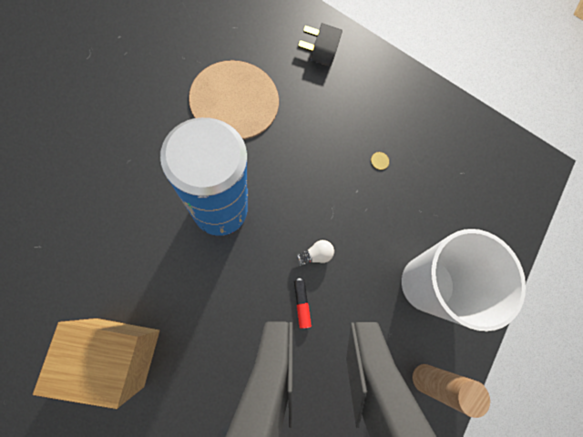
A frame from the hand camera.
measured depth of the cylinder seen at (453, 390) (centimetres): 26.0
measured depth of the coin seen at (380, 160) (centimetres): 37.1
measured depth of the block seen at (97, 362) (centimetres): 23.6
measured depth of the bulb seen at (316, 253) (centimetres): 32.0
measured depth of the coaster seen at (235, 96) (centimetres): 36.6
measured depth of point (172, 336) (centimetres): 30.4
